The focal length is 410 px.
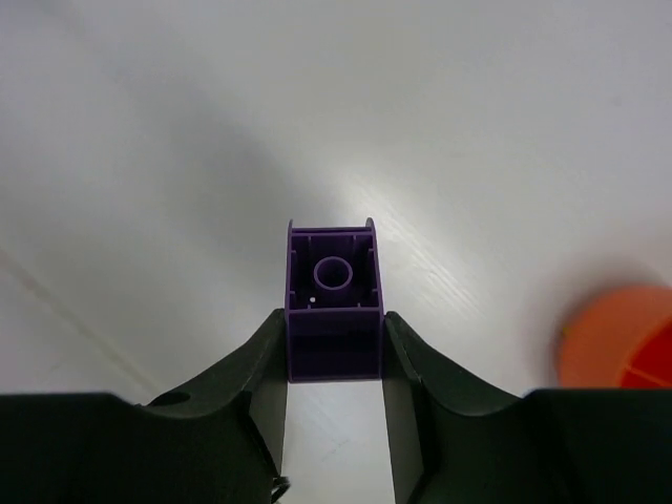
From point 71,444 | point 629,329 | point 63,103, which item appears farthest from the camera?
point 63,103

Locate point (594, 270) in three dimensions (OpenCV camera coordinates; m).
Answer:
(0.231, 0.012, 0.377)

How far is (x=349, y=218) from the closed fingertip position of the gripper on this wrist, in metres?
0.219

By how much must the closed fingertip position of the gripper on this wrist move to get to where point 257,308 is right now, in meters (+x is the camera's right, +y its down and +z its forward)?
(-0.074, 0.024, 0.220)

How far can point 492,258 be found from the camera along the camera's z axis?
0.372 meters

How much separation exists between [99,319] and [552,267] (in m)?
0.411

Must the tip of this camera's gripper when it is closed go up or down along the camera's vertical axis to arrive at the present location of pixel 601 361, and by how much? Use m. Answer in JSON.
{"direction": "down", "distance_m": 0.058}

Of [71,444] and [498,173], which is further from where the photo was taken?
[498,173]

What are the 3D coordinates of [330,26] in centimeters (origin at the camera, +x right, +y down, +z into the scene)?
(-1.1, -18.9, 33.7)

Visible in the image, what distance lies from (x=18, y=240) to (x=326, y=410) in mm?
309

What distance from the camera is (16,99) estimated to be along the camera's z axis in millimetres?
335

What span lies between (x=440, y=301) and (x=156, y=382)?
0.269m

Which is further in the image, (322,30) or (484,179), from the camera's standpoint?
(484,179)

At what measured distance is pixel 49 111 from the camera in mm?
338

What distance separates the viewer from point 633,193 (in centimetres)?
36.8

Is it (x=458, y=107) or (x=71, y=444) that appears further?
(x=458, y=107)

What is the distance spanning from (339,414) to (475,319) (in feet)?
0.505

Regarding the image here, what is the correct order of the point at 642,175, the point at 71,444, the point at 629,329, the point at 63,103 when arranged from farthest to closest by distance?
the point at 642,175
the point at 63,103
the point at 629,329
the point at 71,444

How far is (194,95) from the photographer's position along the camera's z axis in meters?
0.341

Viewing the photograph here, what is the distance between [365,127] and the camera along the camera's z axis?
13.79 inches

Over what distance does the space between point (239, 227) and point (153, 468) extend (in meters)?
0.324

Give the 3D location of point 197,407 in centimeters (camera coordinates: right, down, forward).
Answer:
(-2.2, 2.3, 6.3)

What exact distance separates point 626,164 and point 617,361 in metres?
0.182

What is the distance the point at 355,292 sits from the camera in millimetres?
154

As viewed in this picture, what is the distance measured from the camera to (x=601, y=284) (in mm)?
379

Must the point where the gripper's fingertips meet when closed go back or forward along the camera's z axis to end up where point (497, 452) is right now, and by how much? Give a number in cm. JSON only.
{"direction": "back", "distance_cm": 10.1}

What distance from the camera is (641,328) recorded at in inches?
11.60
